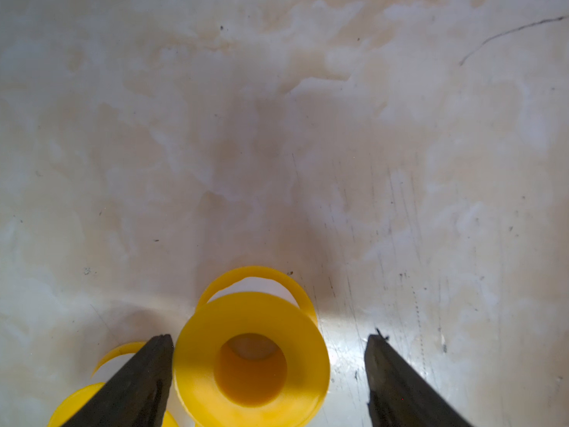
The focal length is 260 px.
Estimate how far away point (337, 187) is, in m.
0.108
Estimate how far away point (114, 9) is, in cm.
10.3
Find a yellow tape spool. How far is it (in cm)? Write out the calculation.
Location: (253, 400)
Endpoints: (174, 380), (320, 334)
Size in pixels = √((320 - 174)² + (380 - 334)²) = 153 px
Physical size ≈ 5.4 cm
Depth = focal length × physical size / size in pixels = 260 × 5.4 / 153 = 9.2 cm
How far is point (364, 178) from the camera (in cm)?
10.7
